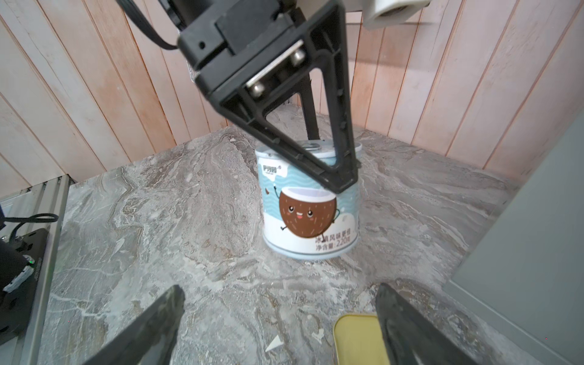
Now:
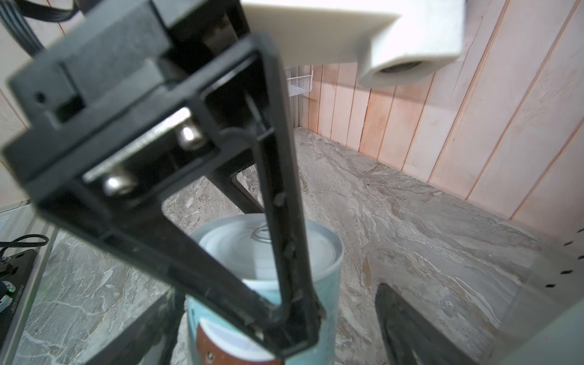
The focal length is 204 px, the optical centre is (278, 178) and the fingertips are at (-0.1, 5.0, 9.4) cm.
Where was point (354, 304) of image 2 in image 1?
[347, 243]
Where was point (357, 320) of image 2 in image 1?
[349, 256]
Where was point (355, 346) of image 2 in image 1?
[348, 275]
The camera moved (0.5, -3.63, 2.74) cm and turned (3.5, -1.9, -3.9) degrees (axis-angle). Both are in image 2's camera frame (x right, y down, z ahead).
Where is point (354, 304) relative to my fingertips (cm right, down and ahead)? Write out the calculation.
Same point in image 1: (347, 243)
Lens distortion: small, but non-square pixels can throw off triangulation
Depth ≈ 26.5 cm
Right of the camera ≈ 10.0 cm
Down from the camera ≈ 15.3 cm
From the fingertips = (right, down, depth) - fingertips = (10.0, 15.3, 26.5) - (-0.1, 5.0, 9.4) = (10.1, 10.3, 17.1) cm
Between the fingers? no
